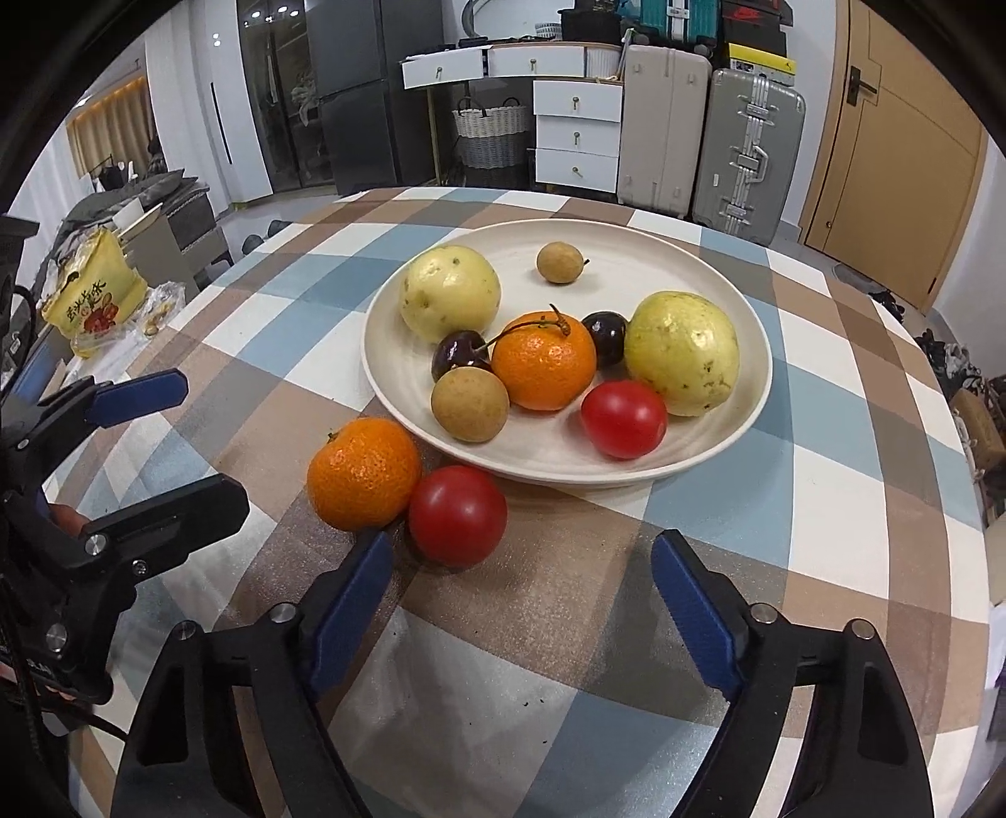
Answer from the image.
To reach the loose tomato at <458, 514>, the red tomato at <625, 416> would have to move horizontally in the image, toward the left.
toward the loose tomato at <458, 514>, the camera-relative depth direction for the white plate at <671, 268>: closer
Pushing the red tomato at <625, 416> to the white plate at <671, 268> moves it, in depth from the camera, farther
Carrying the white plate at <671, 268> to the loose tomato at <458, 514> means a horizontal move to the left in the frame.
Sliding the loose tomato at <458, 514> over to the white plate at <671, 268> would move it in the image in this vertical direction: up.
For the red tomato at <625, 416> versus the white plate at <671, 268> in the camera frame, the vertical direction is down.
